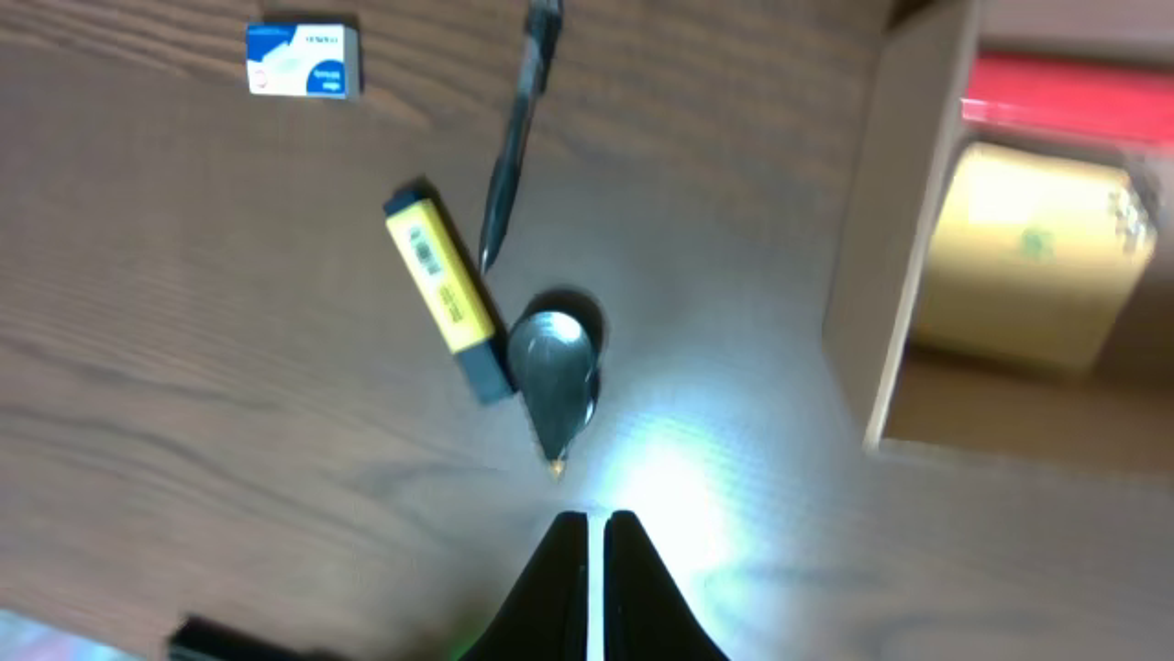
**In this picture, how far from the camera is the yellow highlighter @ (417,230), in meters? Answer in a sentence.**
The camera is separated from the yellow highlighter @ (417,230) by 0.293 m.

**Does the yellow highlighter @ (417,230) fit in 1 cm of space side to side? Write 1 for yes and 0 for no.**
0

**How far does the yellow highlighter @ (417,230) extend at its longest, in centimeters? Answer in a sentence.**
The true length of the yellow highlighter @ (417,230), not its pixel size, is 11.6 cm.

